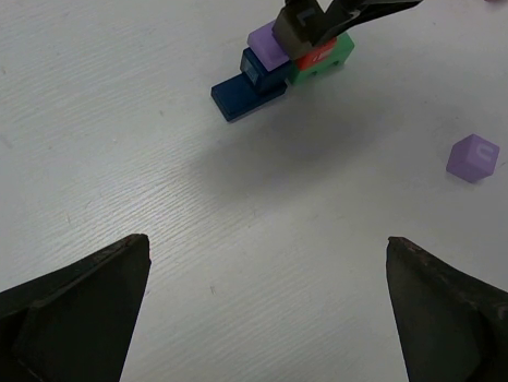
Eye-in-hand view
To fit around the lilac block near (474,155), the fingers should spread 4.2 centimetres.
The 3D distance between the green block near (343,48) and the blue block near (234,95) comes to 10.4 centimetres.
